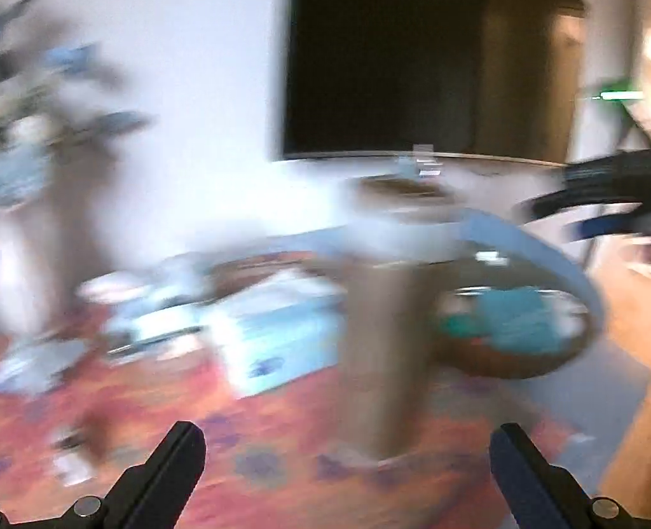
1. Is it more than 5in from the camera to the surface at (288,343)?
Yes
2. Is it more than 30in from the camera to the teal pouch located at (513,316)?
No
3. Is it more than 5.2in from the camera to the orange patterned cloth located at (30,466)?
Yes
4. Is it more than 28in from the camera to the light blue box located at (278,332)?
No
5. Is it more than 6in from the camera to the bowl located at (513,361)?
Yes
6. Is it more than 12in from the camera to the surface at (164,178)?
Yes
